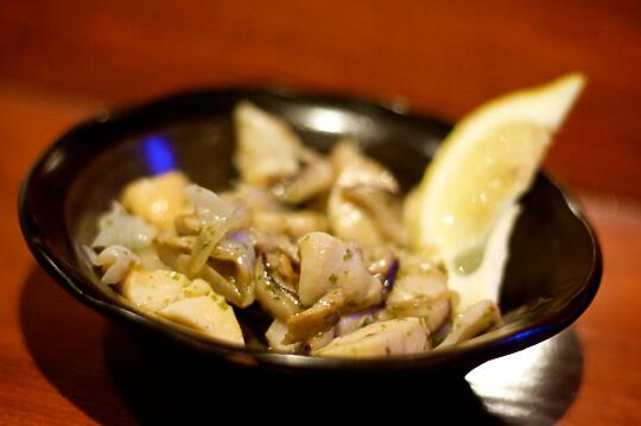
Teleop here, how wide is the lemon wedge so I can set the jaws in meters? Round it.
0.02
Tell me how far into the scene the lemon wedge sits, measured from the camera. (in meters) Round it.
0.27
